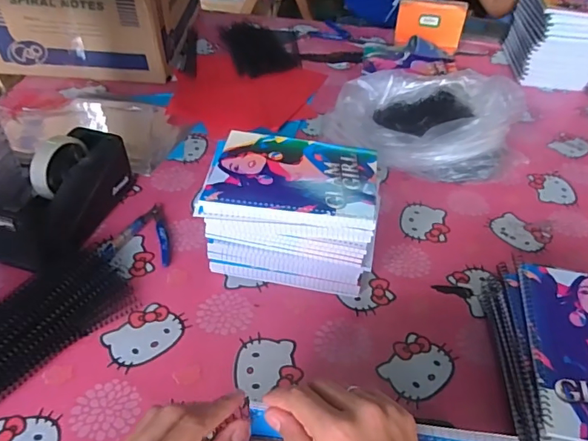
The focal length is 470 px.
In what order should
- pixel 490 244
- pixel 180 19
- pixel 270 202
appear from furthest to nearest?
pixel 180 19, pixel 490 244, pixel 270 202

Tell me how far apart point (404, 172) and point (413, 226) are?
0.431 ft

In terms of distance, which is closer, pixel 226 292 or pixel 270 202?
pixel 270 202

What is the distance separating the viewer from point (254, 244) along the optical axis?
0.595 metres

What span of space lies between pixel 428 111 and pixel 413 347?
0.457m

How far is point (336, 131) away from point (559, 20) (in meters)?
0.551

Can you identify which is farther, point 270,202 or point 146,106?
point 146,106

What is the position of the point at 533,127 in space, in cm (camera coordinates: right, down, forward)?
(48.6, -18.9, 93.3)

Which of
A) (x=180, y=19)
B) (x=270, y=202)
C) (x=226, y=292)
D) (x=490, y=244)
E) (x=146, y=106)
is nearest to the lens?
(x=270, y=202)

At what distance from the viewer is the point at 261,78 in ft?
3.405

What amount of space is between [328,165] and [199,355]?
27.7cm

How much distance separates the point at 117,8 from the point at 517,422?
3.034ft

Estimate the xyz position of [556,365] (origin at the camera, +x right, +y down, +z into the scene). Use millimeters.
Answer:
(253, 140, 441)

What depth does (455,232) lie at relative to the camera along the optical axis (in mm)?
704

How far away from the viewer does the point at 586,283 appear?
0.514 m

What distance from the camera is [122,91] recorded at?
98.9 centimetres

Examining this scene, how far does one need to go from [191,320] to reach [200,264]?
9.0 centimetres

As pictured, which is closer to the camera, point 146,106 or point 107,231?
point 107,231

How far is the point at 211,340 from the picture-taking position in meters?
0.566

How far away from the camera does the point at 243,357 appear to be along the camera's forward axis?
21.60 inches

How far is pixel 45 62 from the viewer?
100.2cm

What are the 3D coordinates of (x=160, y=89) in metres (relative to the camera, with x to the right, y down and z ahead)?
(-0.273, -0.269, 0.992)

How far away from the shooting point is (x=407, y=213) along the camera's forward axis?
0.733m
